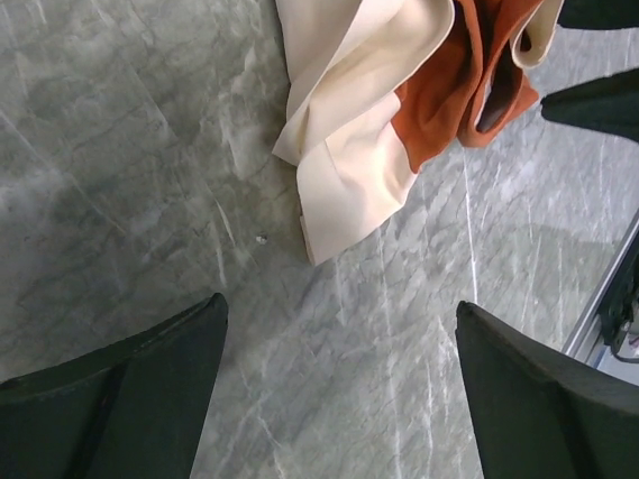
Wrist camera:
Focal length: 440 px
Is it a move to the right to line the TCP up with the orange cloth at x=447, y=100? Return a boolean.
True
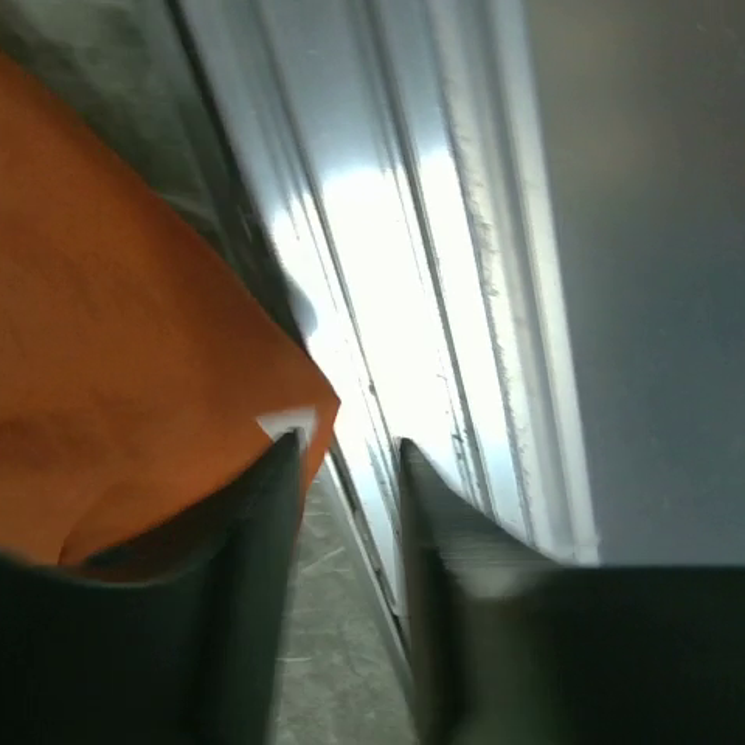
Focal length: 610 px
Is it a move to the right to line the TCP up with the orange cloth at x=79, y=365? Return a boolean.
False
